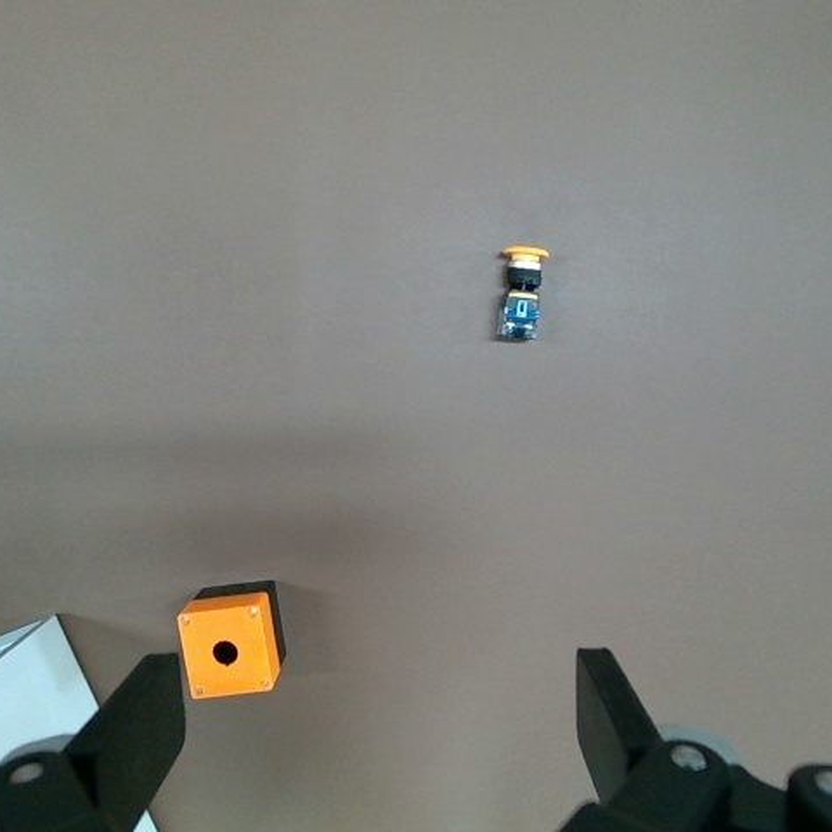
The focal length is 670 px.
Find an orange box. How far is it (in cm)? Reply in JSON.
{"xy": [233, 640], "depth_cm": 57.2}
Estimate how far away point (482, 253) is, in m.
0.59
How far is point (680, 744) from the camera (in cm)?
10.9
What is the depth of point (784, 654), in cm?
64.0
